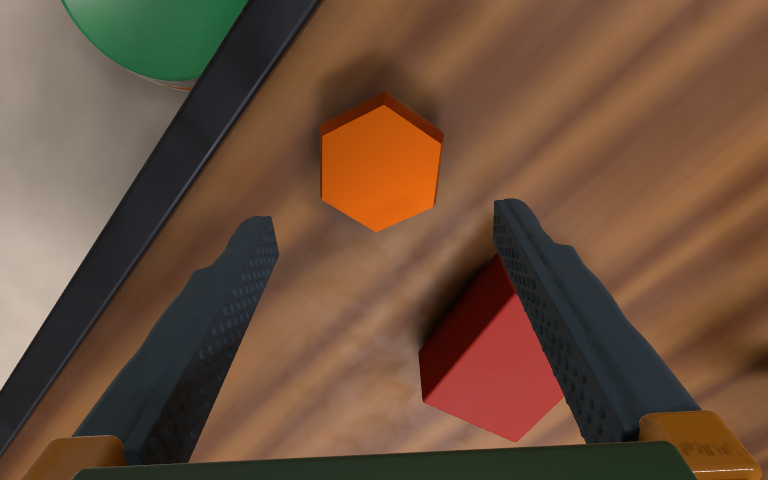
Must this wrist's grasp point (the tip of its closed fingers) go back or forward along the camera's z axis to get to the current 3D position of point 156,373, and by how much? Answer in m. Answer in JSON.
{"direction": "back", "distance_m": 0.076}

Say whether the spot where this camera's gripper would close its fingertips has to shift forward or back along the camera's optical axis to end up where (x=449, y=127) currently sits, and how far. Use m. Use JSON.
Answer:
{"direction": "forward", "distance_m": 0.070}

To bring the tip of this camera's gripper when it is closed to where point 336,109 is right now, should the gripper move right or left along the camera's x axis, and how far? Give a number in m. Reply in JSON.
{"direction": "left", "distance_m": 0.024}

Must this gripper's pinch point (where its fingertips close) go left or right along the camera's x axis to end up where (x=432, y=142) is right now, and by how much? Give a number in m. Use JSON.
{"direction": "right", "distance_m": 0.023}

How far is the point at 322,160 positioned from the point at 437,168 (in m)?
0.06

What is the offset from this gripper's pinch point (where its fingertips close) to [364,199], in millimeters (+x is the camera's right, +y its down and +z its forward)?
(-9, -16, 56)

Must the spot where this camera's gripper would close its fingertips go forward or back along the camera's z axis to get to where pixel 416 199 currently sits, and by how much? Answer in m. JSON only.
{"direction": "forward", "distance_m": 0.056}

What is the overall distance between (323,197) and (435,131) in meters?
0.06

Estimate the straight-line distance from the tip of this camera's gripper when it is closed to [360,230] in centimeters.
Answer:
9.8

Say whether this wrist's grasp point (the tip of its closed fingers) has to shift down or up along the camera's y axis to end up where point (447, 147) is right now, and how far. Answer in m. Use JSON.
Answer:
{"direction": "up", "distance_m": 0.045}

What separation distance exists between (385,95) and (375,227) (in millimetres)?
65

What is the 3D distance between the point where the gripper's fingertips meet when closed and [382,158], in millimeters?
58

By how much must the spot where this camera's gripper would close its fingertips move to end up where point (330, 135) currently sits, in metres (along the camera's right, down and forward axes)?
(-0.025, -0.044, 0.042)

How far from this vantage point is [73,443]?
0.247ft

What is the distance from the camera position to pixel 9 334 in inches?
54.33

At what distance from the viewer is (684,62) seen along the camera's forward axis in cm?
22.2

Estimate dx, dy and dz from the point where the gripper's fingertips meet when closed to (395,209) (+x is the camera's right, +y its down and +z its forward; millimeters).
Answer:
(6, -11, 59)

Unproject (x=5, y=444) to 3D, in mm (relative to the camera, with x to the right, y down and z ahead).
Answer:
(-277, 149, 330)

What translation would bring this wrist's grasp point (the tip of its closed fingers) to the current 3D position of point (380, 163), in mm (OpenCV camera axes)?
(-1, -32, 48)

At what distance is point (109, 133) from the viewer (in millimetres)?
1097
